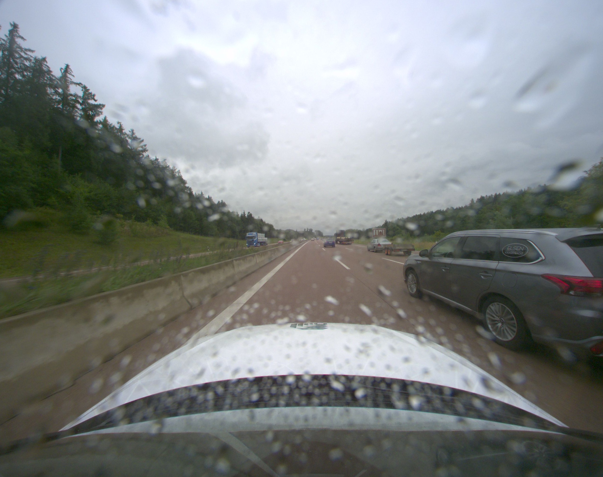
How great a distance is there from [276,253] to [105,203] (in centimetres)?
4529

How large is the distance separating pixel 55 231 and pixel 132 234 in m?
11.8

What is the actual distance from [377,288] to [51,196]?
149 ft

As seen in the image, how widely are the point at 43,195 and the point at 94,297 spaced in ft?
178

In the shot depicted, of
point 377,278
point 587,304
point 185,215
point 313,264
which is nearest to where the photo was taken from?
point 587,304

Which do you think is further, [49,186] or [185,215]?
[185,215]

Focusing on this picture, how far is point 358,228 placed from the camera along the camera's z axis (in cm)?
5194

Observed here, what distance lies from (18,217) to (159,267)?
35613mm

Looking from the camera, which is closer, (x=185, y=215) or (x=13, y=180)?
(x=13, y=180)

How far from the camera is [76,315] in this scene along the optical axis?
2753mm

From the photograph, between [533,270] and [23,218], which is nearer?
[533,270]

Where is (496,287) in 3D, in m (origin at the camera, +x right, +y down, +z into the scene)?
(2.73, 0.71, 3.22)

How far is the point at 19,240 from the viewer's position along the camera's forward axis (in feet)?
78.5

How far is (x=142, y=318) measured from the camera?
3767 mm

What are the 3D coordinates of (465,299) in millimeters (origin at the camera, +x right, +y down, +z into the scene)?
(2726, 1057, 3855)

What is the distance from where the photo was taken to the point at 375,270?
1057cm

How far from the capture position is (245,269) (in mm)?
9801

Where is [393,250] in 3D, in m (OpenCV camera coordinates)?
(7.11, 1.04, 18.22)

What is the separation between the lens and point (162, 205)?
215ft

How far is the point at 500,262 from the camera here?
11.4 feet

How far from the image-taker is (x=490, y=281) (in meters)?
3.32

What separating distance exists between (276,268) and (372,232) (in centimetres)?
4228

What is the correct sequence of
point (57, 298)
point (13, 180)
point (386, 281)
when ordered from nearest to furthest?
point (57, 298) < point (386, 281) < point (13, 180)
